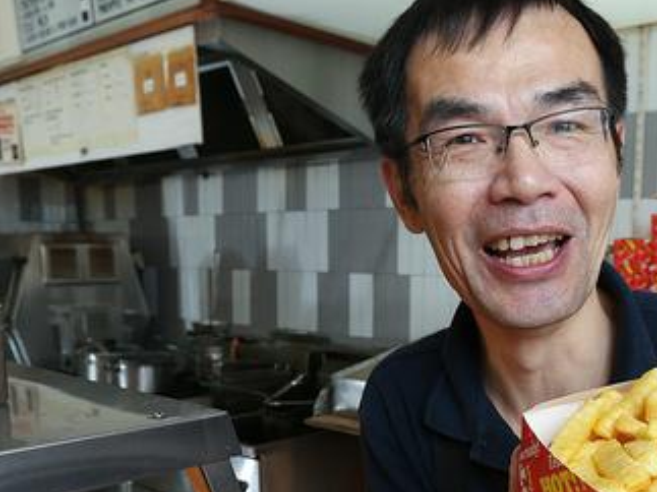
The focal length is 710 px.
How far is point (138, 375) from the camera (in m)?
3.40
